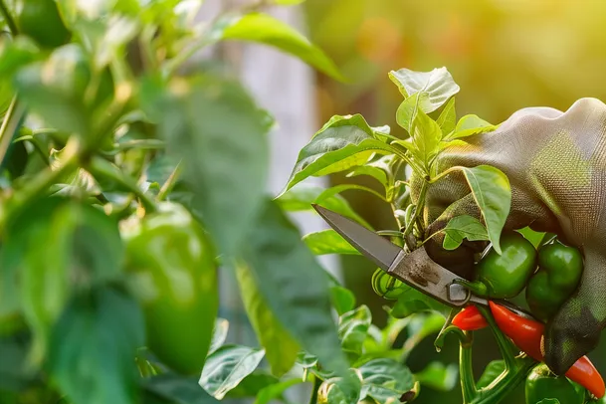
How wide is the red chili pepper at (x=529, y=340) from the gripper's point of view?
~1.7 cm
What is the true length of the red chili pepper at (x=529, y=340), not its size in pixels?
~8.1 cm
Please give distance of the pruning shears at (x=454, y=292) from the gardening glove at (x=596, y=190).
~10.4 cm
